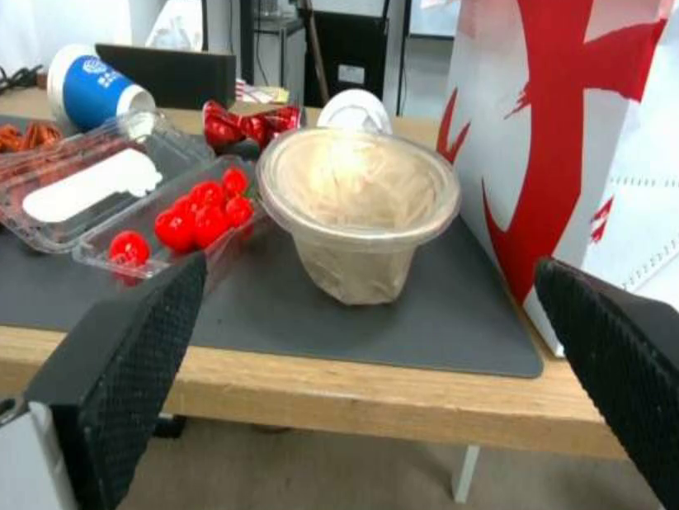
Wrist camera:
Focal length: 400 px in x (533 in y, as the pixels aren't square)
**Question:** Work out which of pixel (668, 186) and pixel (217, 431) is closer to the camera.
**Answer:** pixel (668, 186)

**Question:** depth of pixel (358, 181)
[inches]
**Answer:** 14.5

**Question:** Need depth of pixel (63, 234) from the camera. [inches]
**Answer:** 12.2

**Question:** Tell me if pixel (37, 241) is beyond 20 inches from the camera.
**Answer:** No

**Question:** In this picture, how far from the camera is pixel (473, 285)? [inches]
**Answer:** 12.8

